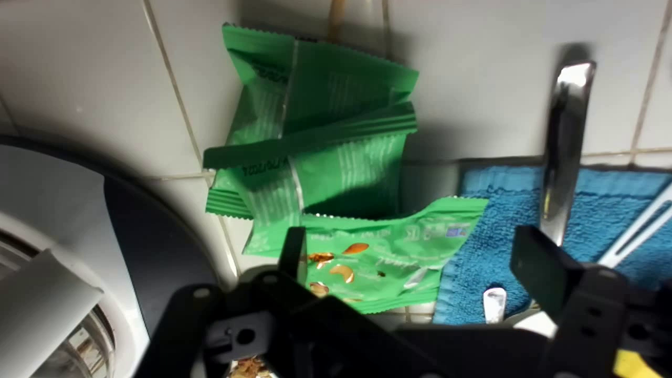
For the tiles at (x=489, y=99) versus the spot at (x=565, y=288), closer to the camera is the spot at (x=565, y=288).
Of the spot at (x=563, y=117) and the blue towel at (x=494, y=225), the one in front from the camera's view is the spot at (x=563, y=117).
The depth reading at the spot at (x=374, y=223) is 0.165 meters.
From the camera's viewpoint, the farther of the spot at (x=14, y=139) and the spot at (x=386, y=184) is the spot at (x=14, y=139).
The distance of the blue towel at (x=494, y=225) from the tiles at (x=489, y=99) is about 0.067 meters.
